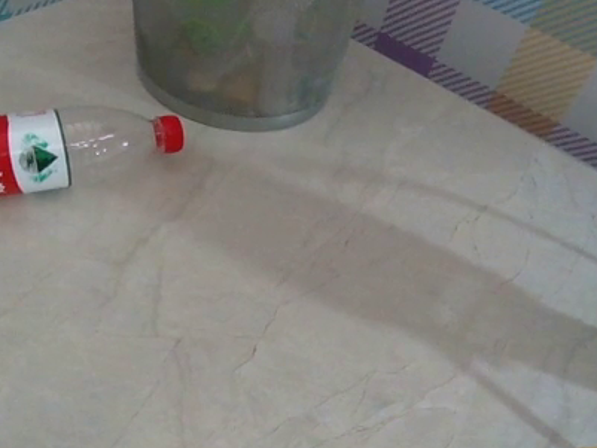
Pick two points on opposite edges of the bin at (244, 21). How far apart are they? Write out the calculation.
True span: about 20.8 cm
Opposite edges: (134, 16), (358, 16)
Apparent span = 358 - 134 = 224 px
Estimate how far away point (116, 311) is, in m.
0.420
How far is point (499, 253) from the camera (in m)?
0.529
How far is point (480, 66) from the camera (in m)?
0.741
